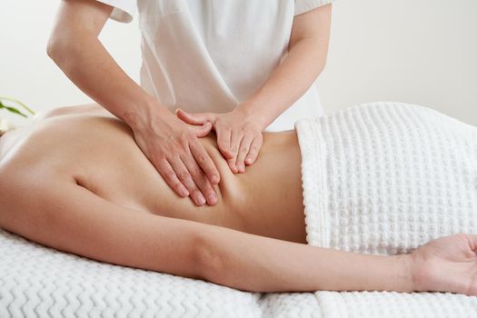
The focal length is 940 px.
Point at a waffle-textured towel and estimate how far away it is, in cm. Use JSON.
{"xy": [386, 177], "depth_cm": 136.1}
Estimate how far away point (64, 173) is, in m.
1.361
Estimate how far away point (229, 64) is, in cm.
180.4
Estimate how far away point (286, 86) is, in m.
1.683
